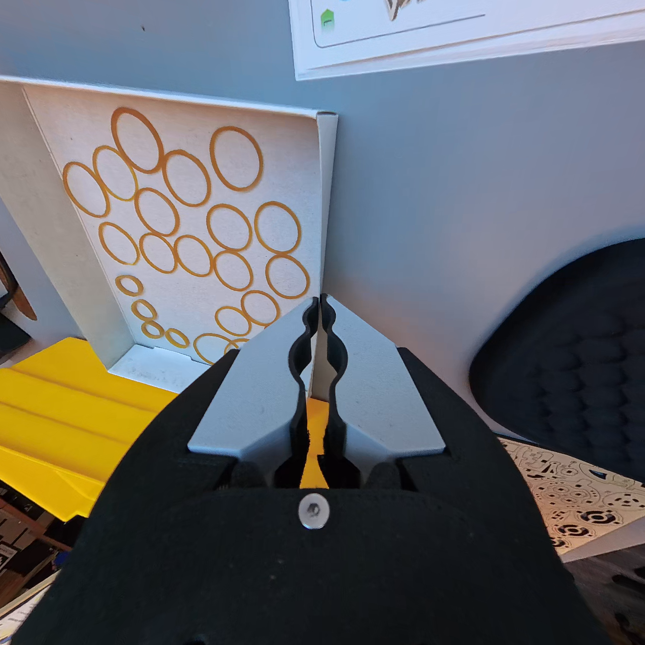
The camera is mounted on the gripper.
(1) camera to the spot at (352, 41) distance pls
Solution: Close to 98 mm.
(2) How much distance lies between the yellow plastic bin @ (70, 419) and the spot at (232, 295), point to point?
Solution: 143 mm
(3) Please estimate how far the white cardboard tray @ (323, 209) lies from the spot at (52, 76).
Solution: Close to 150 mm.
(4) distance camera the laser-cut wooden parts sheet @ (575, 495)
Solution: 209 mm from the camera.
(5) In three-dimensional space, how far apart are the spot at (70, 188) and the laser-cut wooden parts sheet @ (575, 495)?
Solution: It's about 413 mm.
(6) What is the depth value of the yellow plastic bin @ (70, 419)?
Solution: I'd estimate 188 mm.
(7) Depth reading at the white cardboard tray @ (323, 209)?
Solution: Approximately 125 mm.
